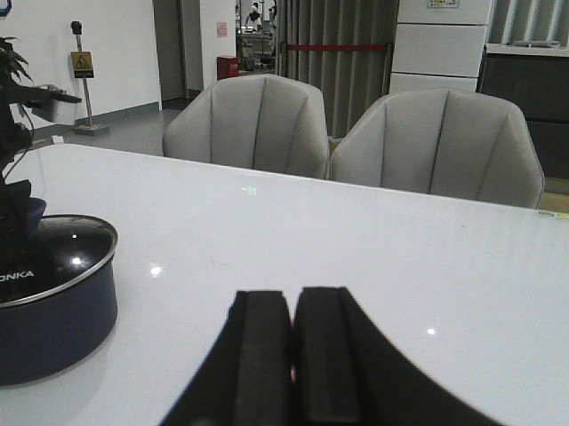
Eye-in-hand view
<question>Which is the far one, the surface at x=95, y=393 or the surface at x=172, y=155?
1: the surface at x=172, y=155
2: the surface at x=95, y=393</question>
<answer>1</answer>
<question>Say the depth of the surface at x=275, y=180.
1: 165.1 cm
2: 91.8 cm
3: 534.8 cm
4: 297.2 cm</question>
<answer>2</answer>
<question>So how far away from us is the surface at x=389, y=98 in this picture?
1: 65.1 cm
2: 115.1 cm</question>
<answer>2</answer>
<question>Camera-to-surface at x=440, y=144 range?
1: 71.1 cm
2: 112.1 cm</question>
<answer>2</answer>
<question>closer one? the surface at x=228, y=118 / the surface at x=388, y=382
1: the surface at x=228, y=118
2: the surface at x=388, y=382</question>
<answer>2</answer>
